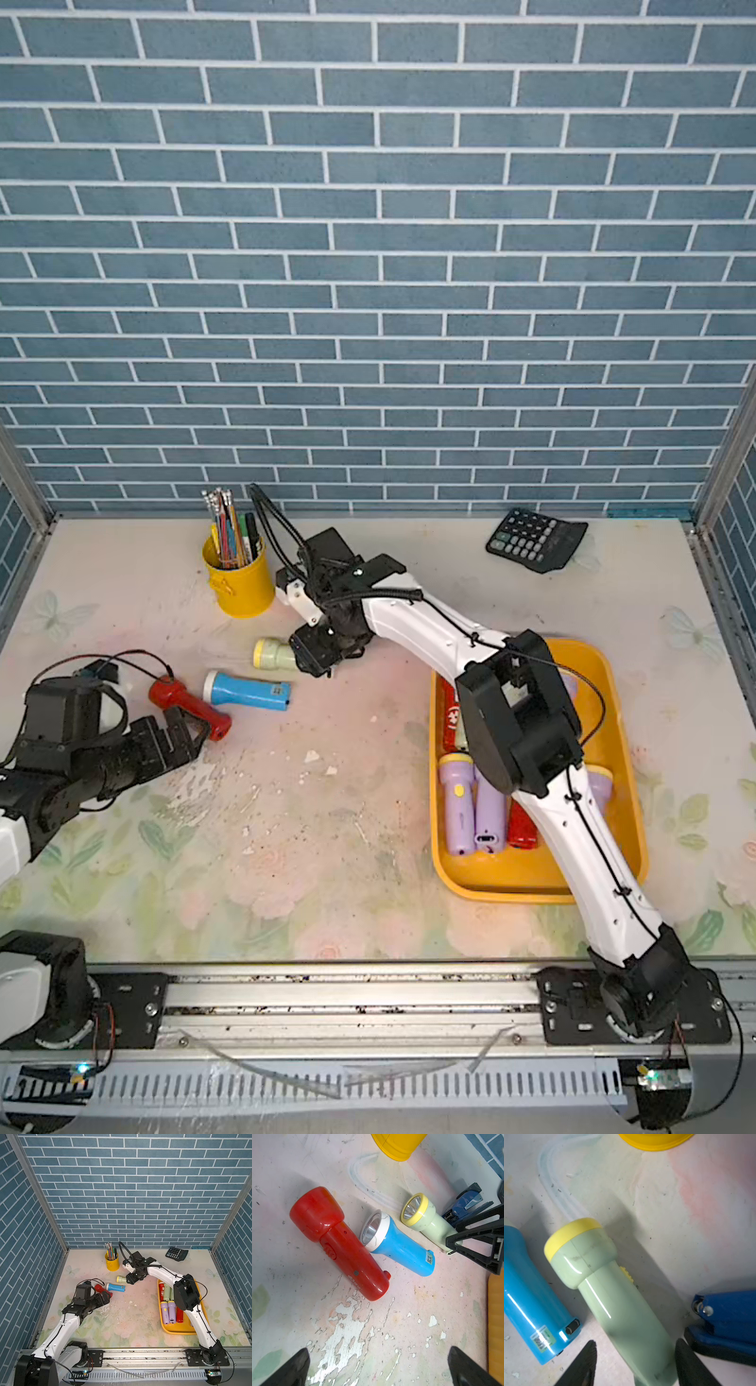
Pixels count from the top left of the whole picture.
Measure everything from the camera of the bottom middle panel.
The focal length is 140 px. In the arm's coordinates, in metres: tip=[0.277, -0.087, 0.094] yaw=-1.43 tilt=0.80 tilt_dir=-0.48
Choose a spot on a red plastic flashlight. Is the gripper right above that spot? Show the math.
Red plastic flashlight: pixel (338, 1247)
Spot straight below the gripper: (341, 1324)
Gap right in the image ≈ -0.015 m
Gap up in the image ≈ 0.077 m
Image right, in the arm's axes = (cos(yaw), sin(yaw)) = (cos(-1.43), sin(-1.43)) = (0.140, -0.990)
Image up, in the arm's axes = (-sin(yaw), cos(yaw)) = (0.990, 0.140)
Move = gap right × image right + gap up × image up = -0.015 × (0.140, -0.990) + 0.077 × (0.990, 0.140) = (0.074, 0.026) m
Goal = tip + move = (0.277, -0.087) + (0.074, 0.026) = (0.351, -0.061) m
Distance to move = √(0.074² + 0.026²) = 0.078 m
Lined up (within 0.02 m)? 0.078 ≥ 0.02, so no
